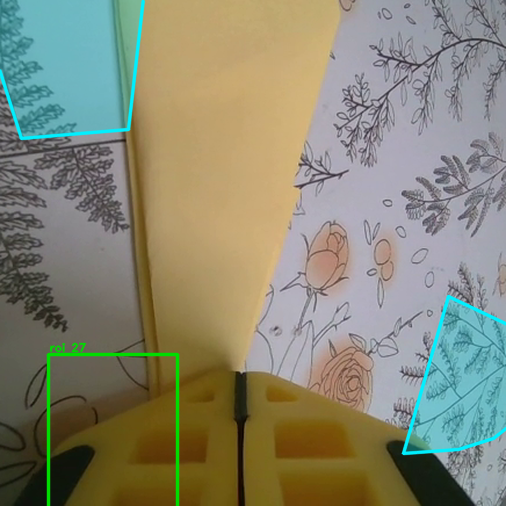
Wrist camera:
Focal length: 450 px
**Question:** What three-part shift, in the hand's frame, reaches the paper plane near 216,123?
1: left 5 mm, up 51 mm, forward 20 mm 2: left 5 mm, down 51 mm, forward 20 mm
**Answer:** 1

